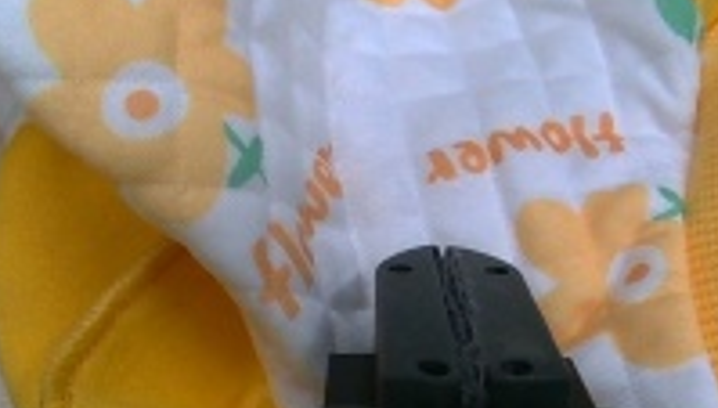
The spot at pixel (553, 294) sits 4 inches from the camera.
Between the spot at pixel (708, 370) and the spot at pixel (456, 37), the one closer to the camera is the spot at pixel (708, 370).
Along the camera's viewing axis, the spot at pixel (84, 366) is 4 inches out.
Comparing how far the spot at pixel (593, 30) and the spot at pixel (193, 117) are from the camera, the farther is the spot at pixel (593, 30).
